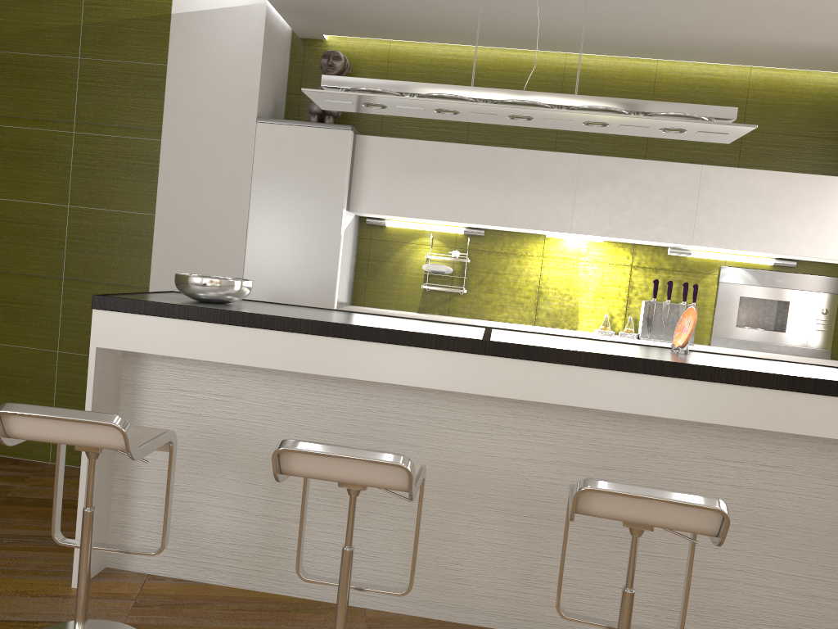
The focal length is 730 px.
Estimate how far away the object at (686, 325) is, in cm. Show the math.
Edges: (694, 305), (676, 349)
True size ≈ 19.4 cm
Size in the image = √((694 - 676)² + (349 - 305)²) = 48 px
Distance from the camera = focal length × true size / size in the image = 730 × 19.4 / 48 = 295.0 cm
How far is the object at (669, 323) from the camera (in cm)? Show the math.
Edges: (641, 308), (696, 308)
True size ≈ 31.8 cm
Size in the image = 696 - 641 = 55 px
Distance from the camera = focal length × true size / size in the image = 730 × 31.8 / 55 = 422.1 cm
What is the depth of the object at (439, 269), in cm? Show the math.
Edges: (422, 267), (453, 270)
True size ≈ 18.1 cm
Size in the image = √((453 - 422)² + (270 - 267)²) = 31 px
Distance from the camera = focal length × true size / size in the image = 730 × 18.1 / 31 = 426.2 cm
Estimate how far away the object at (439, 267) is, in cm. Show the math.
Edges: (422, 267), (451, 268)
True size ≈ 17.2 cm
Size in the image = √((451 - 422)² + (268 - 267)²) = 29 px
Distance from the camera = focal length × true size / size in the image = 730 × 17.2 / 29 = 433.0 cm
